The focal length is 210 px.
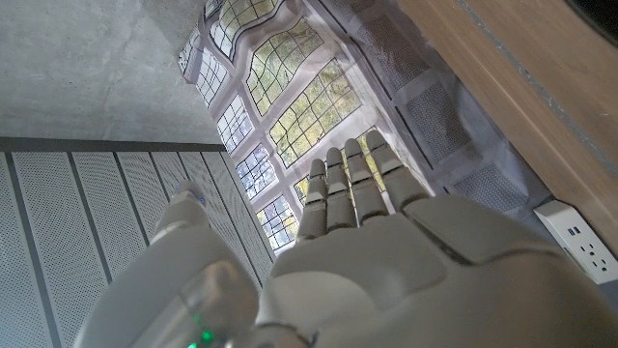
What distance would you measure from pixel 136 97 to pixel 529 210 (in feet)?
5.57

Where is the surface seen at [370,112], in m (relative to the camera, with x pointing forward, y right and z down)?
(0.611, 0.188, -0.175)

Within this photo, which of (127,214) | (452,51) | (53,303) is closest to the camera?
(452,51)

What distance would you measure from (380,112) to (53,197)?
4.992ft

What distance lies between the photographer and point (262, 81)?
32.26 inches

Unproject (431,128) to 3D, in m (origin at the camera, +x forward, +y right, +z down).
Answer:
(0.570, 0.337, -0.125)

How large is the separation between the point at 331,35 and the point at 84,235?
138.9 centimetres

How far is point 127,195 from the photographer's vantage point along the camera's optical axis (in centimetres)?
127.5

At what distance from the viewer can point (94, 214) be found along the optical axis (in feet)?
3.67

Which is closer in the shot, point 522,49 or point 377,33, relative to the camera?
point 522,49

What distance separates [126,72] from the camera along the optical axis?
3.520 ft

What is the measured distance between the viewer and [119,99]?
116.5 cm

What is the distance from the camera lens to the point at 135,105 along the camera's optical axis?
49.29 inches

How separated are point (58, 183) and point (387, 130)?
1.56 m

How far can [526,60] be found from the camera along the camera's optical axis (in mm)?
286

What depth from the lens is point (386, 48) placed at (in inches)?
23.24

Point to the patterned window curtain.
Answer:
(291, 116)

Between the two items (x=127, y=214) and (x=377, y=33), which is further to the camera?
(x=127, y=214)
